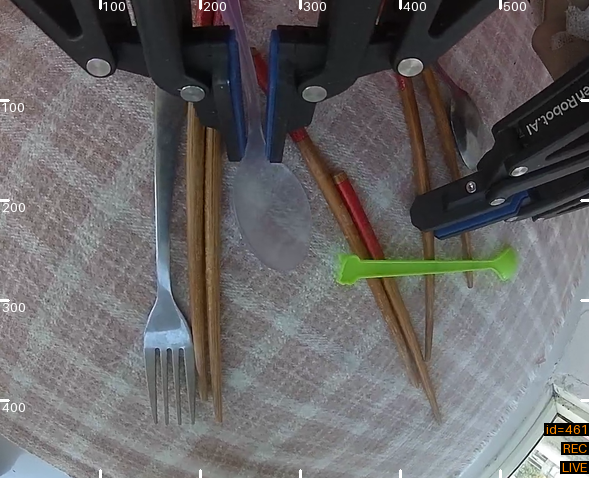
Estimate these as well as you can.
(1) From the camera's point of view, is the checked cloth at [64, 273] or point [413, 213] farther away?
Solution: My answer is point [413, 213].
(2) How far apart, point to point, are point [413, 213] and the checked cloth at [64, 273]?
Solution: Approximately 17 centimeters.
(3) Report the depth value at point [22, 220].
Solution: The depth is 10 centimeters.
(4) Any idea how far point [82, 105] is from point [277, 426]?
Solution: They're about 19 centimeters apart.
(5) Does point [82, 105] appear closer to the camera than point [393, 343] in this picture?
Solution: Yes.
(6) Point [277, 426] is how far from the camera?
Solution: Approximately 16 centimeters.
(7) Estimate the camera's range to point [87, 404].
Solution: Looks like 12 centimeters.
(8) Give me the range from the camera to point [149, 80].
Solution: Depth: 11 centimeters.
